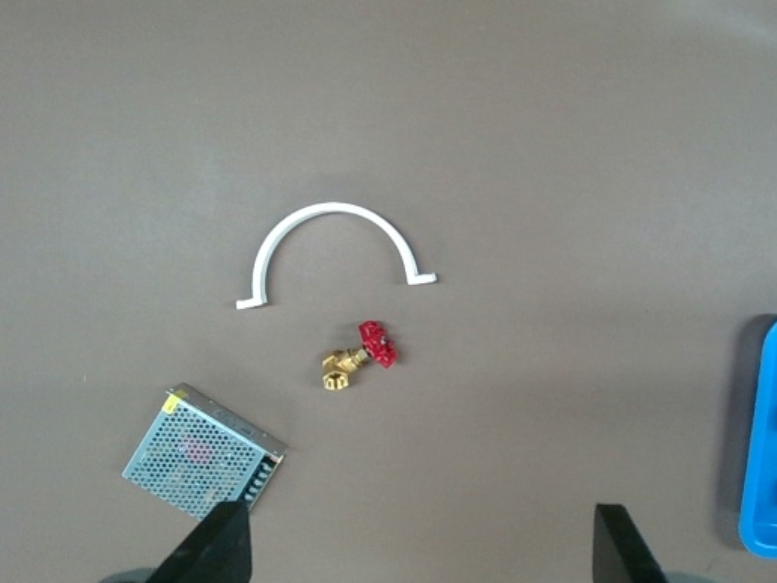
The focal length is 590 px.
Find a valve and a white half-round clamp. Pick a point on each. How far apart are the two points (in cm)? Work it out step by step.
Valve: at (378, 347), depth ~ 56.7 cm
White half-round clamp: at (318, 210), depth ~ 58.3 cm
Gap across the image ~ 15.0 cm
Depth gap = 58.3 - 56.7 = 1.6 cm
Straight-line distance = sqrt(gap across the image**2 + depth gap**2) = sqrt(15.0**2 + 1.6**2) = 15.1 cm
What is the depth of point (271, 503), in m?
0.622
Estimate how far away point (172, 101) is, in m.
0.579
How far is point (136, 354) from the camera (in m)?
0.602
